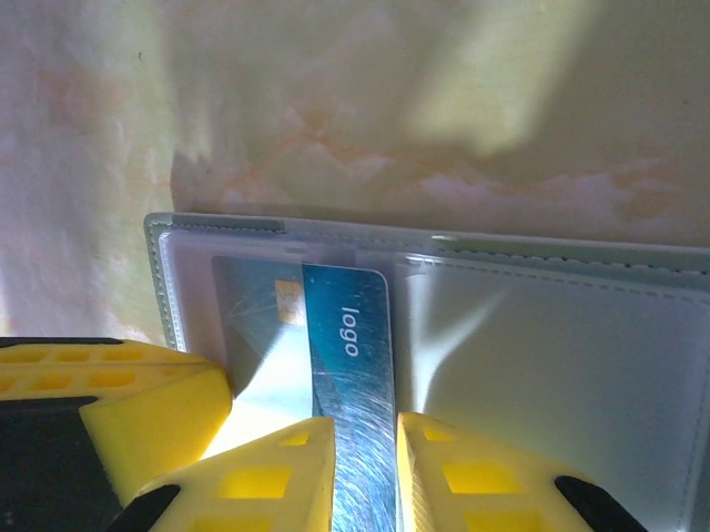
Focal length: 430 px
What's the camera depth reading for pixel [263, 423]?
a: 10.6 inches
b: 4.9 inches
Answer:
b
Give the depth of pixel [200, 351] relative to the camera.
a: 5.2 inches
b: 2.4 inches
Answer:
a
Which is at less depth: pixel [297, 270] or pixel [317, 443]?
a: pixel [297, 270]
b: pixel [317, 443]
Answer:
b
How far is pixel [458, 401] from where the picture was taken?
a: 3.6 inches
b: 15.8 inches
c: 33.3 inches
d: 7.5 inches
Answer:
a
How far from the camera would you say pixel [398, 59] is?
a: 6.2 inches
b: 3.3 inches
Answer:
b
